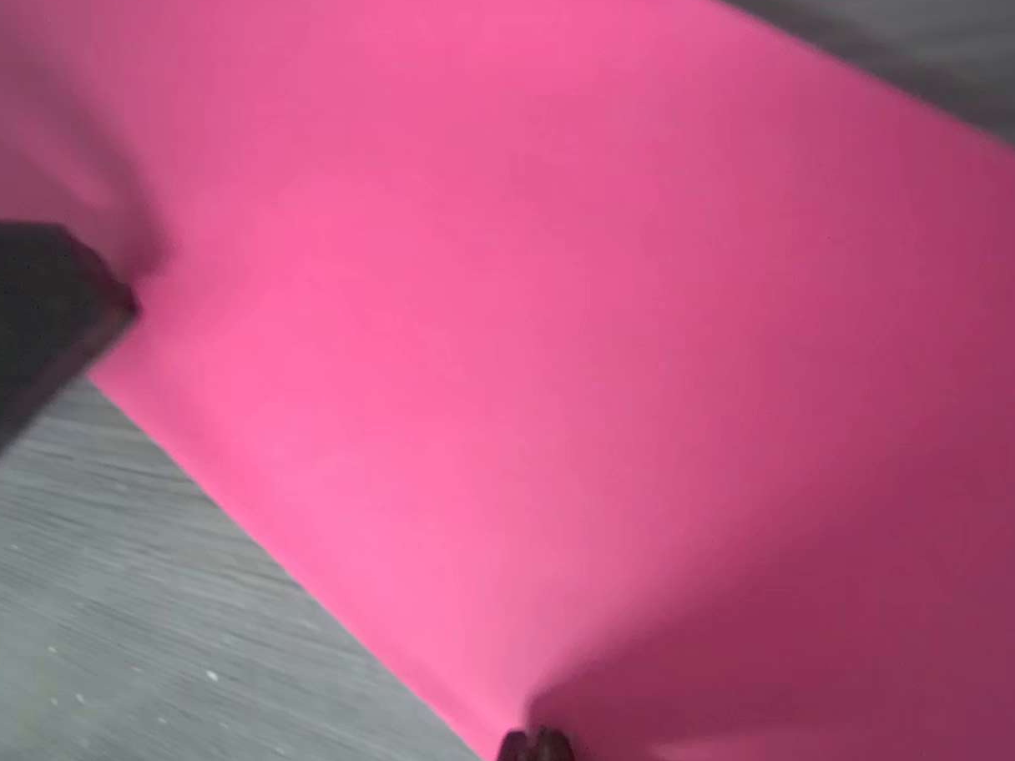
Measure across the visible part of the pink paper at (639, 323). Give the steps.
Actual size ≈ 10.6 cm
Opposite edges: (442, 715), (784, 38)
Size in pixels = √((784 − 442)² + (715 − 38)²) = 758 px
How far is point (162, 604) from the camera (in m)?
0.14
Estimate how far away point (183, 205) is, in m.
0.08
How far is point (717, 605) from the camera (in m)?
0.07
